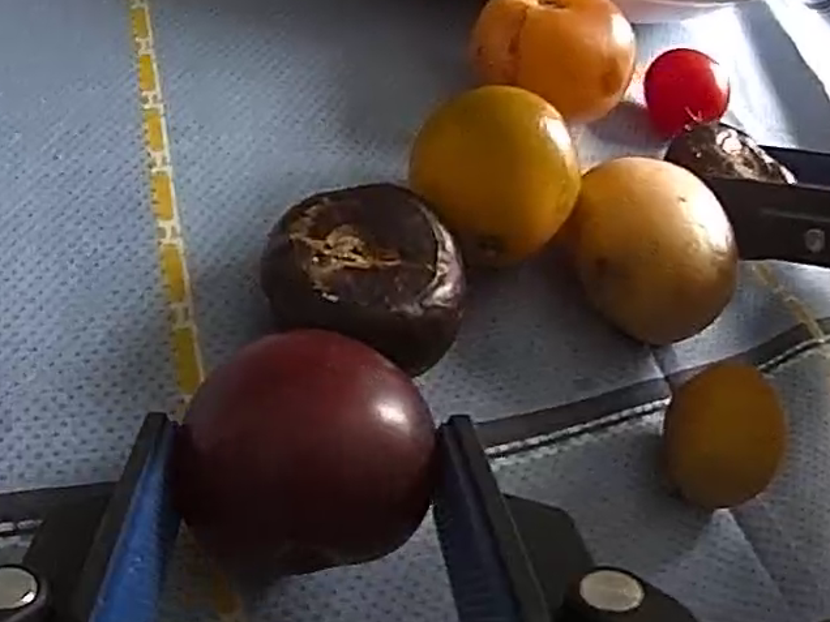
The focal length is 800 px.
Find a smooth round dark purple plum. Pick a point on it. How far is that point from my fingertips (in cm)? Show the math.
Where the fingertips would meet: pixel (303, 452), depth ≈ 13.1 cm
Smooth round dark purple plum: pixel (306, 467), depth ≈ 10.7 cm
Forward = object depth - fingertip depth = 10.7 - 13.1 = -2.4 cm
Right of the fingertips ≈ 0.0 cm
Down from the fingertips ≈ -0.4 cm
Total distance = √(forward² + right² + down²) = √((-2.4)² + 0.0² + (-0.4)²) = 2.4 cm
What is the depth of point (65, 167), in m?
0.174
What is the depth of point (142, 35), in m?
0.208
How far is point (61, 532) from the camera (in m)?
0.092
